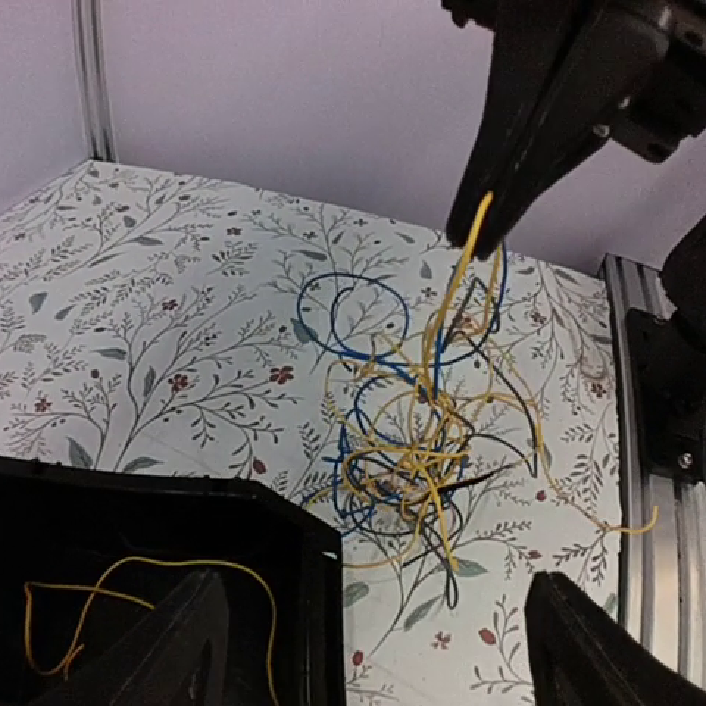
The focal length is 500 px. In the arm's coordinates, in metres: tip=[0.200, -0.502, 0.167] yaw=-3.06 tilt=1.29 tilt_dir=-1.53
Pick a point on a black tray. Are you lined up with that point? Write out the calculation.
Black tray: pixel (37, 521)
Going straight down, the gripper lands at: (337, 690)
Error right in the picture: about -0.161 m
Error up in the picture: about 0.060 m
Picture right, in the arm's axes = (cos(yaw), sin(yaw)) = (cos(-3.06), sin(-3.06)) = (-0.997, -0.082)
Picture up, in the arm's axes = (-sin(yaw), cos(yaw)) = (0.082, -0.997)
Move = error right * picture right + error up * picture up = -0.161 * (-0.997, -0.082) + 0.060 * (0.082, -0.997) = (0.165, -0.047) m
Target = tip + move = (0.200, -0.502) + (0.165, -0.047) = (0.365, -0.549) m
Distance to move = sqrt(0.165^2 + (-0.047)^2) = 0.172 m
Lined up (within 0.02 m)? 0.172 >= 0.02, so no
